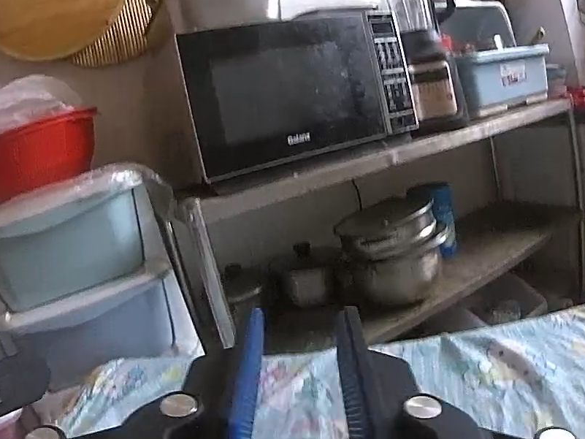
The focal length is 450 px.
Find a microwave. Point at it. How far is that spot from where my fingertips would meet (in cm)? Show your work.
Where the fingertips would meet: pixel (301, 334), depth ~ 12.9 cm
Microwave: pixel (288, 96), depth ~ 78.1 cm
Ahead = object depth - fingertip depth = 78.1 - 12.9 = 65.2 cm
Right of the fingertips ~ -1.8 cm
Down from the fingertips ~ -24.0 cm
Distance = sqrt(ahead**2 + right**2 + down**2) = sqrt(65.2**2 + (-1.8)**2 + (-24.0)**2) = 69.5 cm
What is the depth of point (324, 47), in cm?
81.0
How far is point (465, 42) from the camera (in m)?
1.199
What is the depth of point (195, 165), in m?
0.737
